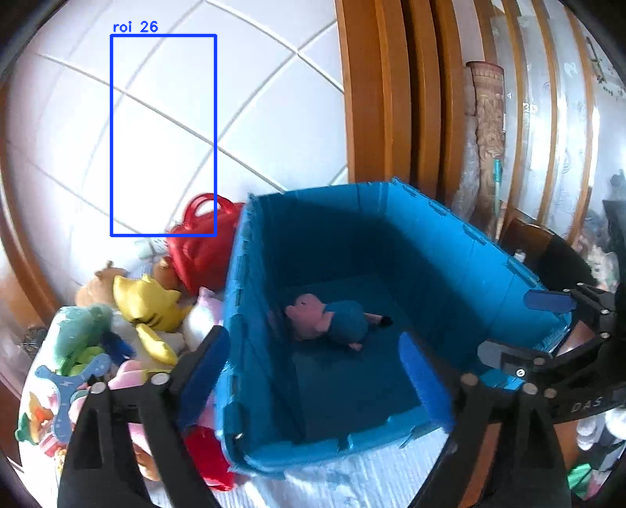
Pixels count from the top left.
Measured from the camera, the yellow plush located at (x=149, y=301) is 448 millimetres away.
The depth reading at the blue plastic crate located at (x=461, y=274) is 381 millimetres.
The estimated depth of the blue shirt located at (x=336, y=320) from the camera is 505 millimetres.
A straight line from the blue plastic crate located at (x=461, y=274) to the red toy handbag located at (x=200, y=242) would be 635 millimetres long.
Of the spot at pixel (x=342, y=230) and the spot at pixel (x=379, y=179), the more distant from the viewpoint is the spot at pixel (x=379, y=179).
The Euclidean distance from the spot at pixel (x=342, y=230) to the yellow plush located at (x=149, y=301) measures 528 millimetres.
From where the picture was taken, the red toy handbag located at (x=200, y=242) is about 615 millimetres away.
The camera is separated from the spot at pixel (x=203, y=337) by 451 millimetres.
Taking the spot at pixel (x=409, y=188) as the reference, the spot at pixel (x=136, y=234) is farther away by 191 millimetres.
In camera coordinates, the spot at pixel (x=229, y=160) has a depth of 706 millimetres.
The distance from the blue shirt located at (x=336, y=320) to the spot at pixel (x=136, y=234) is 779 millimetres.
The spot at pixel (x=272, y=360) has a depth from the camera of 306 millimetres.
